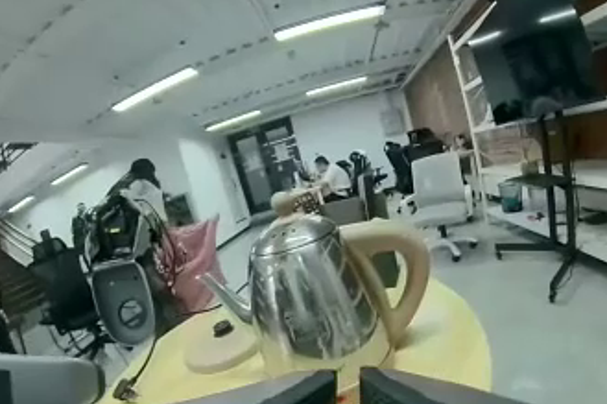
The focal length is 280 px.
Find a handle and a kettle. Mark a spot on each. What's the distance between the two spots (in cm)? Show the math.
Handle: at (371, 237), depth ≈ 28.8 cm
Kettle: at (318, 312), depth ≈ 25.7 cm
Gap in the image plane ≈ 8.9 cm
Depth gap = 28.8 - 25.7 = 3.1 cm
Straight-line distance = √(gap in the image plane² + depth gap²) = √(8.9² + 3.1²) = 9.4 cm
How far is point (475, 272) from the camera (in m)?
1.929
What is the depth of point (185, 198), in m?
4.867
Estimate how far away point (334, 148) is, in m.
5.318
